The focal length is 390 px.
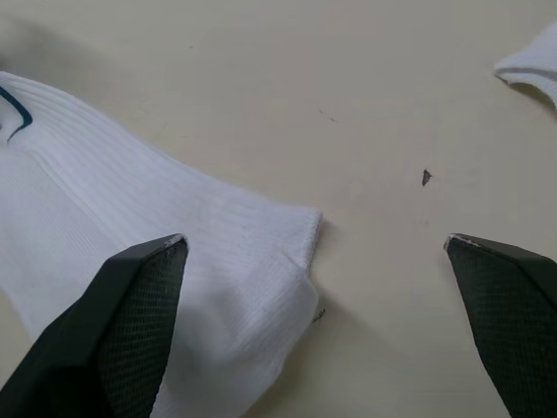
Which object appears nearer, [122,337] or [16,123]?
[122,337]

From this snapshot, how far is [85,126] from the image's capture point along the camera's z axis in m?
0.171

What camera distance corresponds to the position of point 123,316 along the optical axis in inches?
2.55

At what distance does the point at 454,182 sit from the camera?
0.138 metres

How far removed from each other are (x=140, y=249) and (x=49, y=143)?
12.0 cm

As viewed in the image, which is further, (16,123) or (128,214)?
(16,123)

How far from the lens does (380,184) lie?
0.142 m

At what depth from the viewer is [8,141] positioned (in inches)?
7.01

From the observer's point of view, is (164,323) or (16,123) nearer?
(164,323)

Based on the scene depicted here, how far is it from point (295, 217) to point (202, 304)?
0.121ft

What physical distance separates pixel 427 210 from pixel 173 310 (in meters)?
0.090

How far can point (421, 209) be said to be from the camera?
0.437 feet

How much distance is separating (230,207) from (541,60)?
146 millimetres

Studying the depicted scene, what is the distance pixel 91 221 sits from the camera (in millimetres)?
135

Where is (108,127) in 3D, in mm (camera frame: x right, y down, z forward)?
(-74, -35, 168)

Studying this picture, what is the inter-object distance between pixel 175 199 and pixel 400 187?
8.0 centimetres

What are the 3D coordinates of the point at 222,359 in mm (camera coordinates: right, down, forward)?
(-13, 36, 92)

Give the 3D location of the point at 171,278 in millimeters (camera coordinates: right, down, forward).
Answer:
(-24, 16, 88)

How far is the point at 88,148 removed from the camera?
6.45 inches

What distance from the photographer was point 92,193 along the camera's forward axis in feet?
0.489

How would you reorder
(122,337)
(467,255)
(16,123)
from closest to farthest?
(122,337) → (467,255) → (16,123)

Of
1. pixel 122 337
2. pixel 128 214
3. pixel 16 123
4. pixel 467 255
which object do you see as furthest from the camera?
pixel 16 123

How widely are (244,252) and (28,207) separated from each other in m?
0.095
